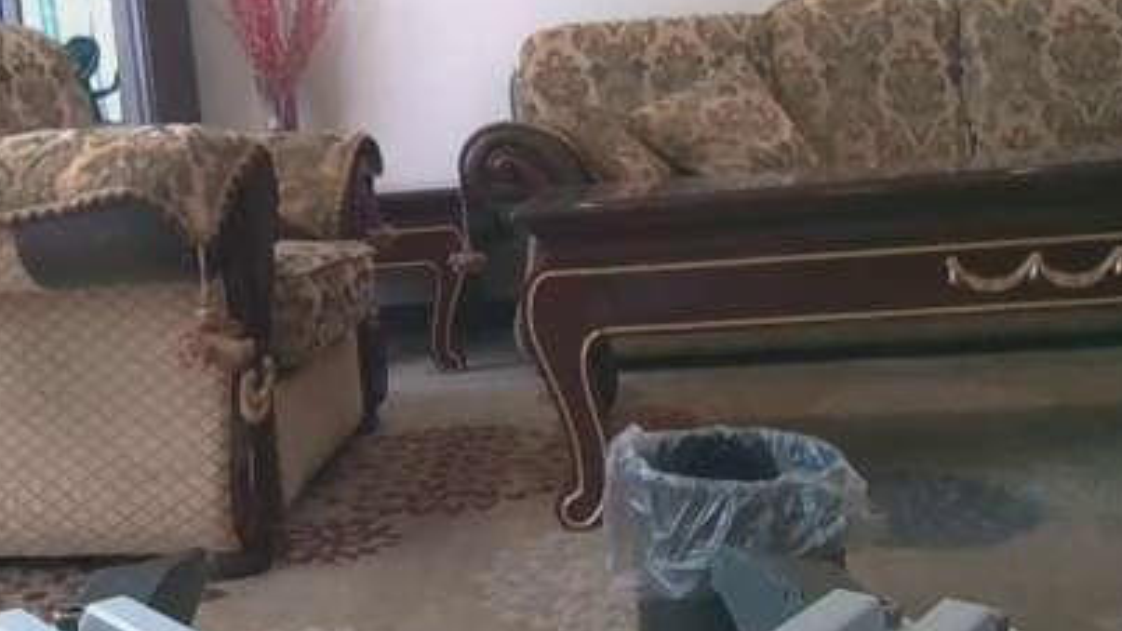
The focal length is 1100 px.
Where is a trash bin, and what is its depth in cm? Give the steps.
Pixel: (696, 495)
Endpoints: (609, 543), (847, 543)
Apparent span = 847 - 609 = 238 px
True span ≈ 23.5 cm
Distance = focal length · true span / apparent span = 1100 · 23.5 / 238 = 108.6 cm
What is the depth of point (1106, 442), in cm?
194.3
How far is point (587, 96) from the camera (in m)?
3.364
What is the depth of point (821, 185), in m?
1.553
